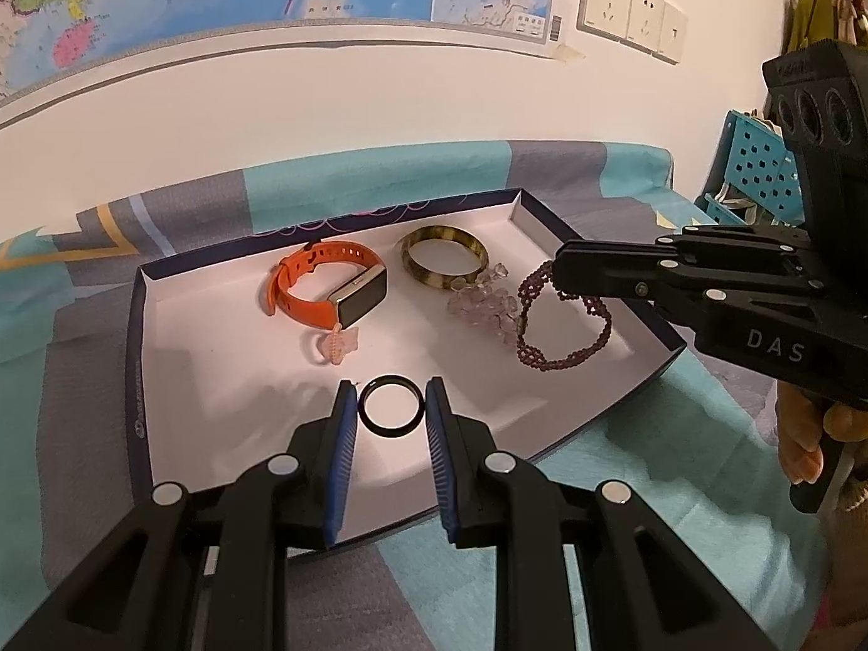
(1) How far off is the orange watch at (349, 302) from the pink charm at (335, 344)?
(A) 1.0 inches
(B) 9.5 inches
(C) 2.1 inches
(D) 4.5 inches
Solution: A
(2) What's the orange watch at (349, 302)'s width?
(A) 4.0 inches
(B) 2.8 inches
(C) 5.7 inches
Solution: B
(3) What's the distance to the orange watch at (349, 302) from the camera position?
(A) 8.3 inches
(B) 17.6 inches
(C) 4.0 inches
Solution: A
